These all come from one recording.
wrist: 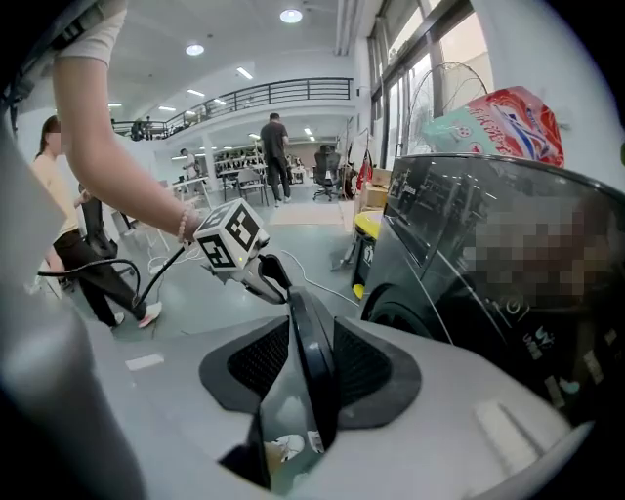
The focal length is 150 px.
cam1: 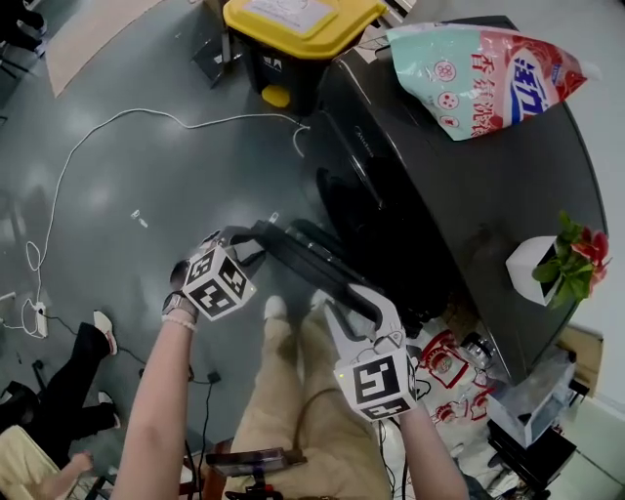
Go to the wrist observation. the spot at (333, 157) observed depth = 8.6 feet.
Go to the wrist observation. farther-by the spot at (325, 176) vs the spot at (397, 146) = 3.1 feet.
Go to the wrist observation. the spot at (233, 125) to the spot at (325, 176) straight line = 11.7 feet.
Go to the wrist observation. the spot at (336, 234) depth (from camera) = 5.7 feet.
